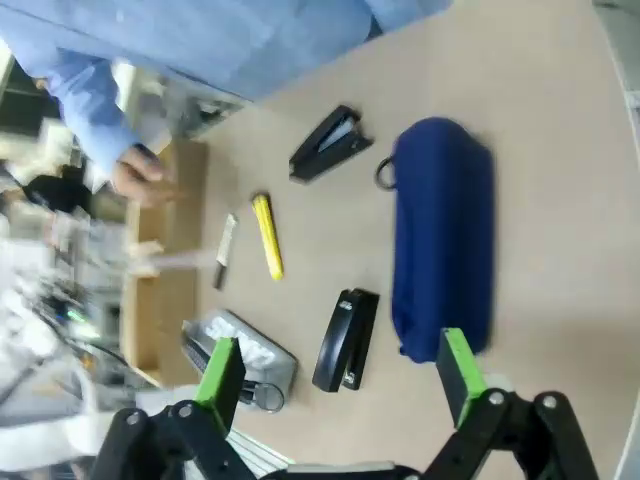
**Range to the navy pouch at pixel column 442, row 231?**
265 mm

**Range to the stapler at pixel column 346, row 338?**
373 mm

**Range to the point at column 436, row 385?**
336 mm

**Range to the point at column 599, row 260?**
238 mm

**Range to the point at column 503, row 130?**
305 mm

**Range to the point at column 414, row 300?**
285 mm

